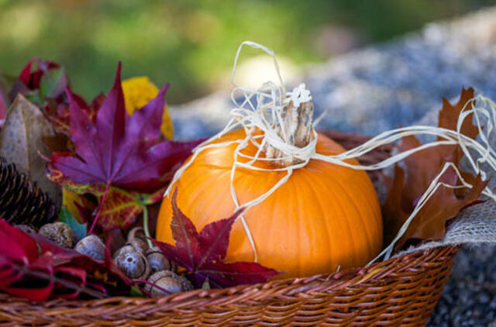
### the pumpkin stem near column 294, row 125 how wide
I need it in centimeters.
2.1 centimeters

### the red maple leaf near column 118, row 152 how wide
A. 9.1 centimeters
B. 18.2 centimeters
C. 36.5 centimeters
A

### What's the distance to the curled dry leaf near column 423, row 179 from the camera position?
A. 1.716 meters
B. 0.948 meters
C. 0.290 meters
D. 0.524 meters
D

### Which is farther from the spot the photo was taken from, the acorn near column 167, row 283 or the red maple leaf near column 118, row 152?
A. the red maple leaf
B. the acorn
A

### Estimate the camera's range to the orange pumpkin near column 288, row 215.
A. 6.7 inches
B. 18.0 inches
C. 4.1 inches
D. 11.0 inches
B

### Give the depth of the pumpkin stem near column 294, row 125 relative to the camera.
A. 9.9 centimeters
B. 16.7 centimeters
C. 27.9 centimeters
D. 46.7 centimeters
D

